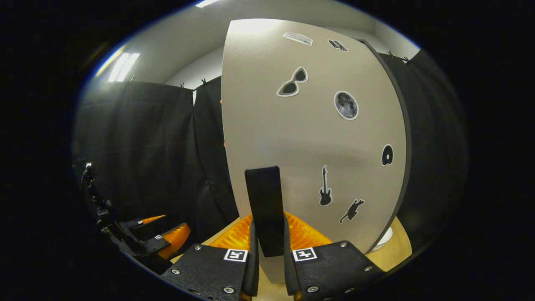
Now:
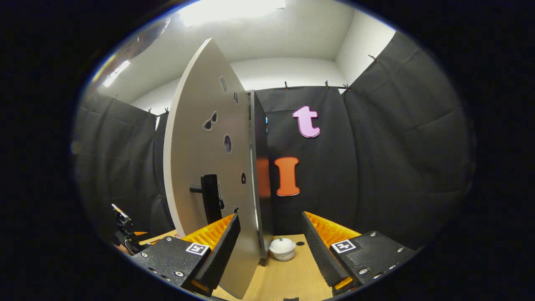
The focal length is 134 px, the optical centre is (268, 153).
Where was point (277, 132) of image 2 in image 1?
hidden
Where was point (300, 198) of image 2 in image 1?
hidden
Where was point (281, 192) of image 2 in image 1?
hidden
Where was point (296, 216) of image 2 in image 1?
hidden
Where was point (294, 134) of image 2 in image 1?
hidden
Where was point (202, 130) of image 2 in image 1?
moved
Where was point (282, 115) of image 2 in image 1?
hidden
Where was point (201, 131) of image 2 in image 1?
moved
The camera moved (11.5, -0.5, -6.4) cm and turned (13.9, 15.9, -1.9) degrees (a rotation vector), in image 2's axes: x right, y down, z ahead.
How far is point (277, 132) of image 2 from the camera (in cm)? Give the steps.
In image 1: hidden, so can't triangulate
Depth ≈ 40.8 cm
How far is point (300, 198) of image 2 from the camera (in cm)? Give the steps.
In image 1: hidden, so can't triangulate
Depth ≈ 37.7 cm
